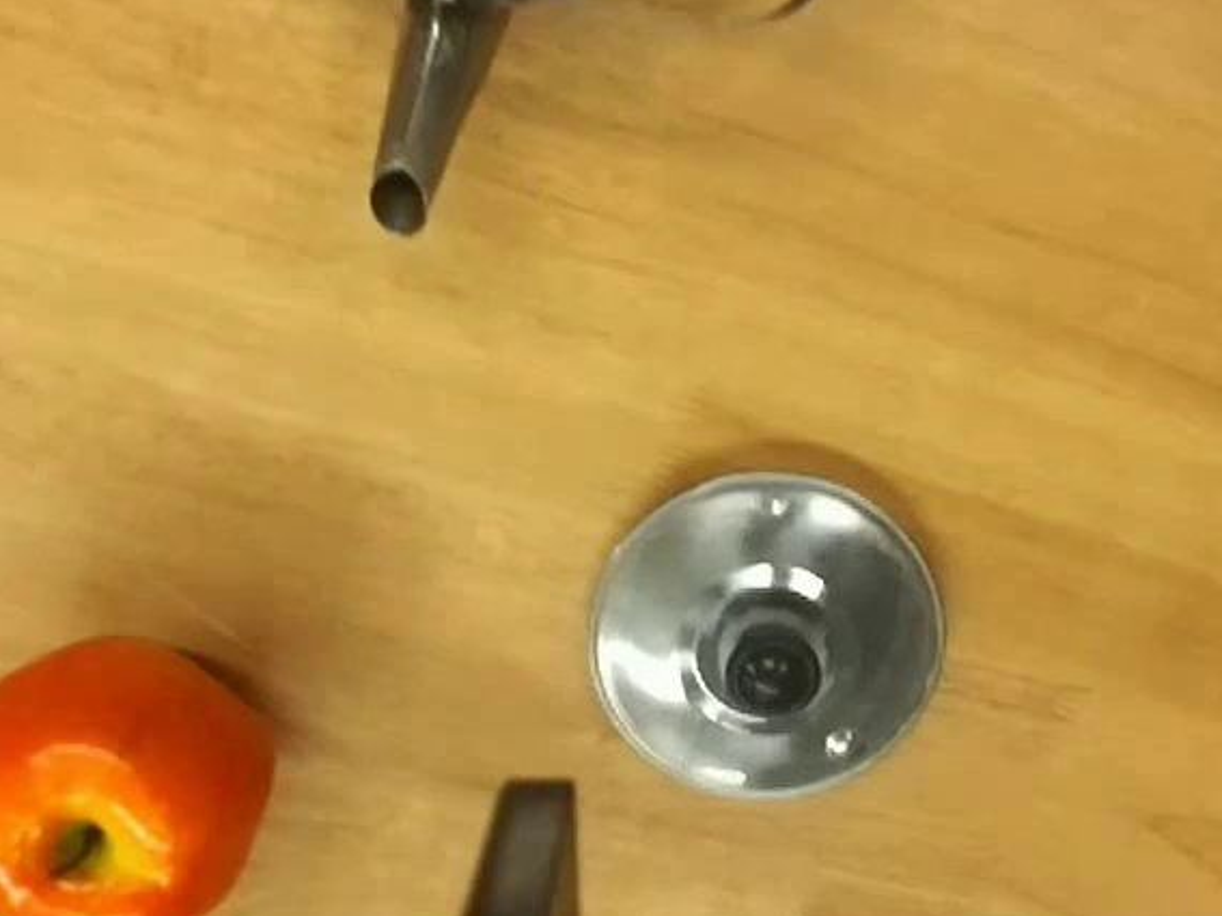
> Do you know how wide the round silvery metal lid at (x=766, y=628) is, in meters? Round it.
0.09 m
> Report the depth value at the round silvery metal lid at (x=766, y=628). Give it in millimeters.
420 mm
